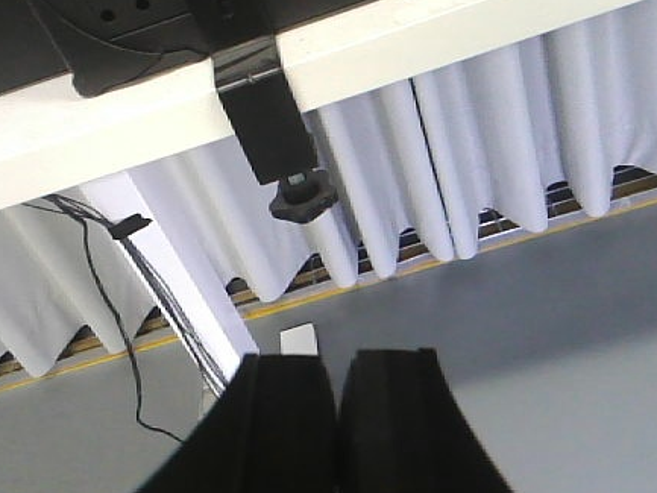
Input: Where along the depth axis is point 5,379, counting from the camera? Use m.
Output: 1.50
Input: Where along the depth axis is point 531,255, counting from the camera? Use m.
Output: 1.36
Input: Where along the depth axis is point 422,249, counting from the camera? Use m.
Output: 1.41
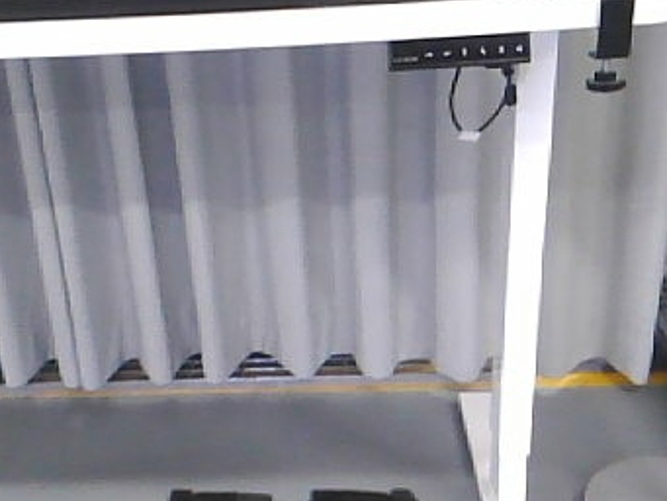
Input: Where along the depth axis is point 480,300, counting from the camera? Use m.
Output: 1.81
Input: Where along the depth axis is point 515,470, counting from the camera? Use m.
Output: 1.43
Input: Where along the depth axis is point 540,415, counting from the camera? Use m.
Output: 1.80
